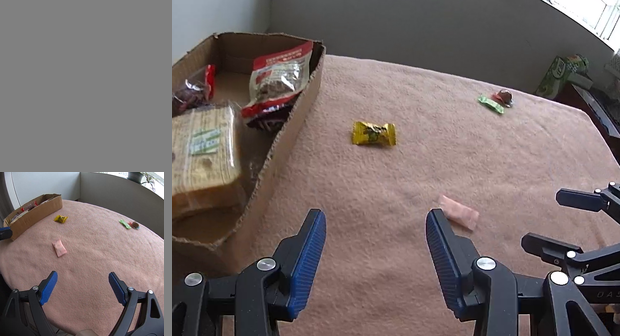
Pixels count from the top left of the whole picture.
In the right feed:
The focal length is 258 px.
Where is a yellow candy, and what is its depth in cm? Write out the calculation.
Pixel: (373, 134)
Edges: (352, 133), (396, 135)
Apparent span = √((396 - 352)² + (135 - 133)²) = 44 px
Real span ≈ 4.8 cm
Distance = focal length · real span / apparent span = 258 · 4.8 / 44 = 28.1 cm
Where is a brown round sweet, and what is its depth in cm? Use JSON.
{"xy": [505, 97], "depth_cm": 39.5}
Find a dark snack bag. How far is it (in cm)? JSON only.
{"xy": [185, 97], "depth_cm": 20.5}
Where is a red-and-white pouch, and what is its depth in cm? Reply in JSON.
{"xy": [277, 80], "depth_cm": 23.0}
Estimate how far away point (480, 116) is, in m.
0.35
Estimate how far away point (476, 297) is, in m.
0.06
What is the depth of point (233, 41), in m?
0.28
